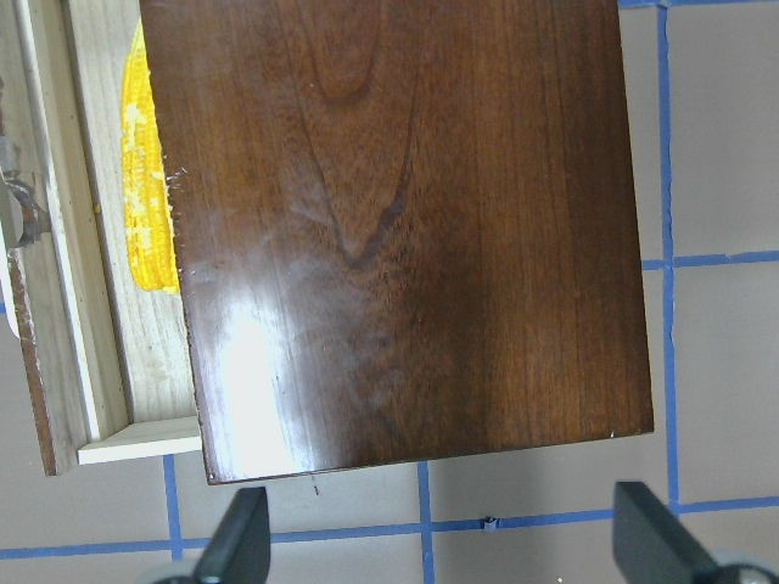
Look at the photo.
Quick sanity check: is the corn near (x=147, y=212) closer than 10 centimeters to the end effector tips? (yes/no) no
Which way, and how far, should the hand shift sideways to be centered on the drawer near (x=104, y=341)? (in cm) 21.7 centimeters left to line up with the drawer near (x=104, y=341).
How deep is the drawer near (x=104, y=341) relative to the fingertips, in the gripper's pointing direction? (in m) Approx. 0.235 meters.
